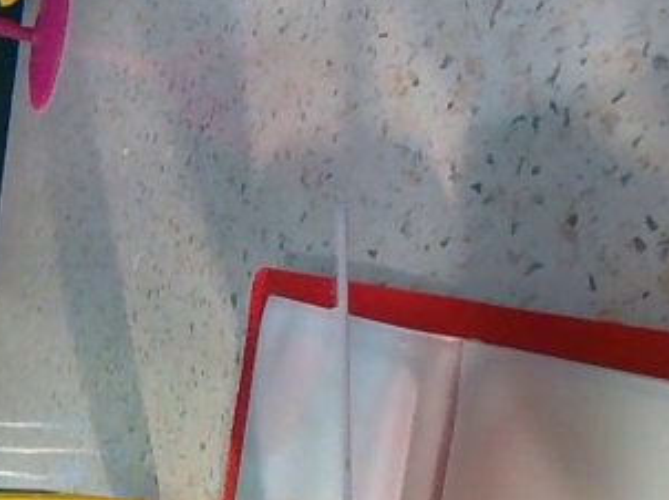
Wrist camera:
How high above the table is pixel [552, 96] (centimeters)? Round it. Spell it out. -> Zero centimetres.
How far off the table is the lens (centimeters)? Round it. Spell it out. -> Nine centimetres.
